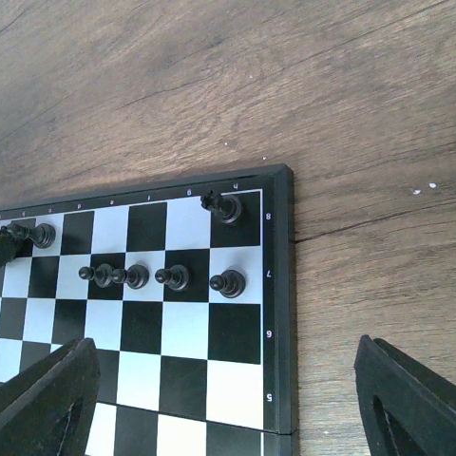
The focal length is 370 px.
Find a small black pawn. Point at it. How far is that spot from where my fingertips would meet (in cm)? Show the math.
Where the fingertips would meet: pixel (226, 361), depth ≈ 9.5 cm
Small black pawn: pixel (229, 282), depth ≈ 20.0 cm
Forward = object depth − fingertip depth = 20.0 − 9.5 = 10.5 cm
Right of the fingertips ≈ 0.3 cm
Down from the fingertips ≈ -0.5 cm
Total distance = √(forward² + right² + down²) = √(10.5² + 0.3² + (-0.5)²) = 10.5 cm
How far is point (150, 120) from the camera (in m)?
0.282
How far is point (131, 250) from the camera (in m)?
0.246
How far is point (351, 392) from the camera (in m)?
0.187
